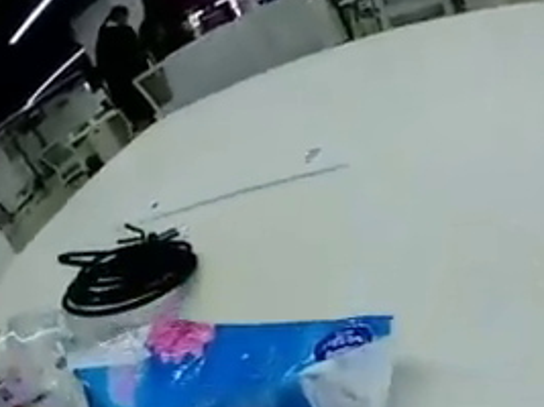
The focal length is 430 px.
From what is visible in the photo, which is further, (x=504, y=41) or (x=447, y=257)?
(x=504, y=41)

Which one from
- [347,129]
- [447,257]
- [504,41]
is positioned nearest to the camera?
[447,257]

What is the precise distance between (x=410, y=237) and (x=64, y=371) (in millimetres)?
254

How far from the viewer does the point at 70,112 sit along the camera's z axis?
5.215 metres

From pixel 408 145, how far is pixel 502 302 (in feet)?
0.587

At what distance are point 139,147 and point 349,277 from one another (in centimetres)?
82.9

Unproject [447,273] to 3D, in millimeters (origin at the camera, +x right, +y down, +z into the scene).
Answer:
(78, 30, 179)

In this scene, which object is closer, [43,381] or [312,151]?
[43,381]

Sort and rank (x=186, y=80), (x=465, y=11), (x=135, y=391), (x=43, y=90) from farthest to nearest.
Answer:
(x=43, y=90)
(x=465, y=11)
(x=186, y=80)
(x=135, y=391)

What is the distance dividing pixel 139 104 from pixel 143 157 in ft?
9.099

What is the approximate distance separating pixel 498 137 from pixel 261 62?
887mm

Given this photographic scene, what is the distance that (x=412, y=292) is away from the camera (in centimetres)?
18.1

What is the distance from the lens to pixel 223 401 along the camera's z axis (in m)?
0.131

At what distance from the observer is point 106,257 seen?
32.6 cm

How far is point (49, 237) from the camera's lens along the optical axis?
0.715 meters

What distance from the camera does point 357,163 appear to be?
321 mm

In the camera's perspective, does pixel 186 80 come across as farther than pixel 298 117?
Yes

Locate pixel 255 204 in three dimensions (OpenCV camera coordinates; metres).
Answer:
(-0.013, 0.001, 0.345)

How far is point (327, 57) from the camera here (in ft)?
2.629

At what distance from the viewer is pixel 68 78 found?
5.158 m

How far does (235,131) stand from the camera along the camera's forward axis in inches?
23.44

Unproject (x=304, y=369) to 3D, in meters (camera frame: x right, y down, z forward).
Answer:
(0.009, 0.051, 0.125)

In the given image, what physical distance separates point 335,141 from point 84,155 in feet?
15.514
